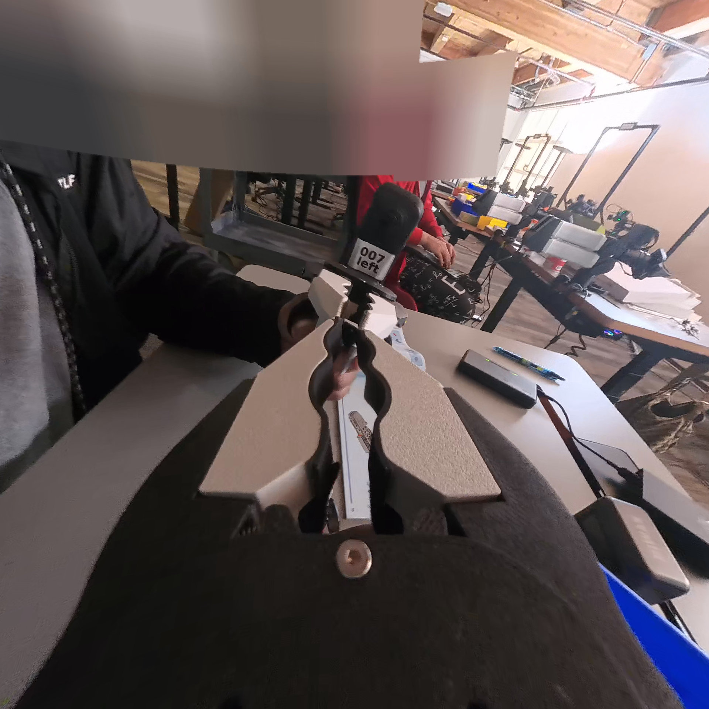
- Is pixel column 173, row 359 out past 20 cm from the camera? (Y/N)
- Y
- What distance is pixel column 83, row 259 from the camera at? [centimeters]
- 27.5 cm
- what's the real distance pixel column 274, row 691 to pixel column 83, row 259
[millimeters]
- 362 mm
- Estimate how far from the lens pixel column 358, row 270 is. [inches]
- 11.7 in
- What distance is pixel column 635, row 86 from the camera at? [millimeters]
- 4326 mm
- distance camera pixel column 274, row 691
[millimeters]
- 38 mm
